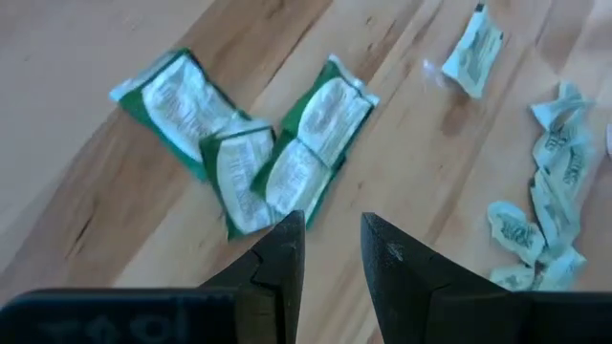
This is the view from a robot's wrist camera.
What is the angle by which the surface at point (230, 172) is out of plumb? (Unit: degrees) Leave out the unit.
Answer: 87
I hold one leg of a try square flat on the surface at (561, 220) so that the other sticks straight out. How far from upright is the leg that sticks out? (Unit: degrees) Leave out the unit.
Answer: 2
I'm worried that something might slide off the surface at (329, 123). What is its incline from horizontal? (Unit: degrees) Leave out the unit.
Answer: 9
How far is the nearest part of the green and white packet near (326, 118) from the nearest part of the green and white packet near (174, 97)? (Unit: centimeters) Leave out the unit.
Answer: 2
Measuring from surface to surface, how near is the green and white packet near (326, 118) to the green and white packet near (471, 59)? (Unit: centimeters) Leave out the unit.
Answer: 6
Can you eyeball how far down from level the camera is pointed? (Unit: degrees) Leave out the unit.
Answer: 68
